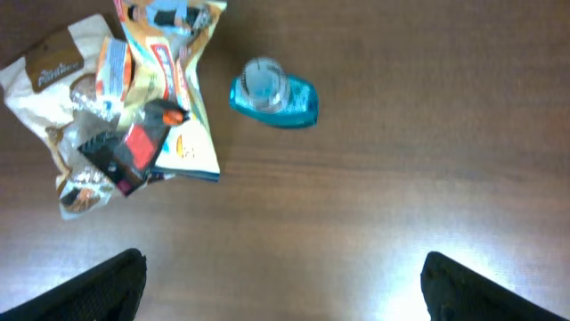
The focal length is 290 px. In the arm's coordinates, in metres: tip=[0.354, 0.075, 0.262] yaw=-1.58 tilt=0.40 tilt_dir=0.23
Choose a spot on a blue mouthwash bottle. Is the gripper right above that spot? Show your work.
Blue mouthwash bottle: pixel (273, 97)
Where the gripper would land: (305, 180)
Error right in the picture ≈ -0.016 m
Error up in the picture ≈ 0.072 m
Picture right, in the arm's axes = (cos(yaw), sin(yaw)) = (cos(-1.58), sin(-1.58)) = (-0.009, -1.000)
Picture up, in the arm's axes = (-sin(yaw), cos(yaw)) = (1.000, -0.009)
Move = error right × picture right + error up × picture up = -0.016 × (-0.009, -1.000) + 0.072 × (1.000, -0.009) = (0.072, 0.015) m
Goal = tip + move = (0.354, 0.075) + (0.072, 0.015) = (0.426, 0.090) m
Distance to move = √(0.072² + 0.015²) = 0.074 m
Lined up (within 0.02 m)? 0.074 ≥ 0.02, so no
